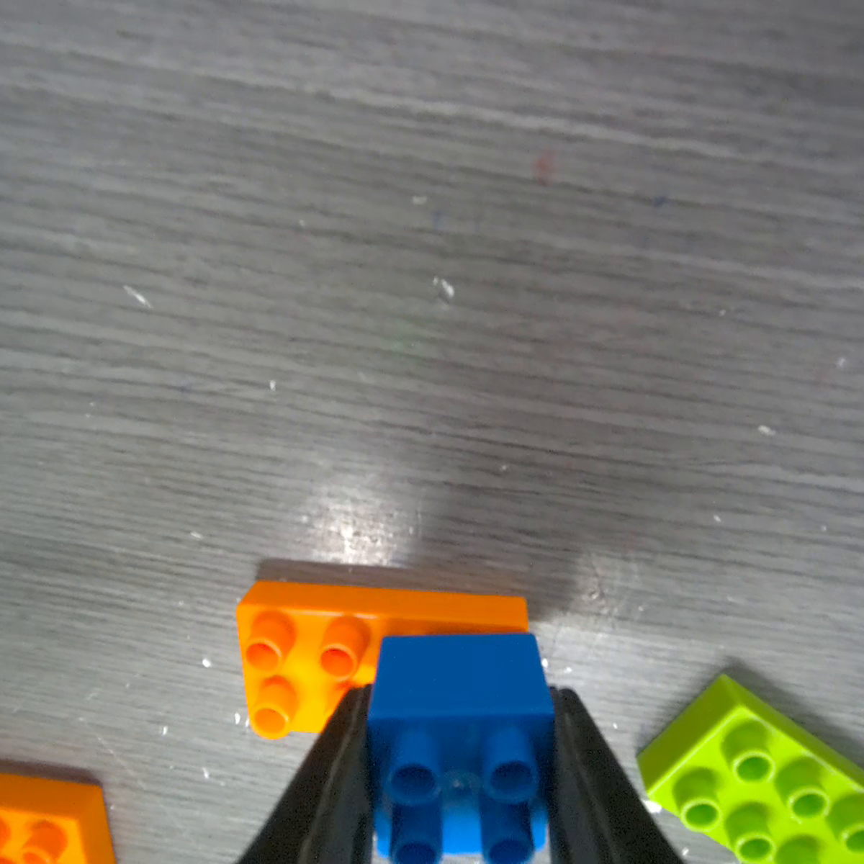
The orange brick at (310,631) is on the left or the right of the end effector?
Left for the orange brick at (310,631).
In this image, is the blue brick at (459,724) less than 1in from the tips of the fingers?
yes
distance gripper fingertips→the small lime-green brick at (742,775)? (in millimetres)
The fingertips are 60mm from the small lime-green brick at (742,775).
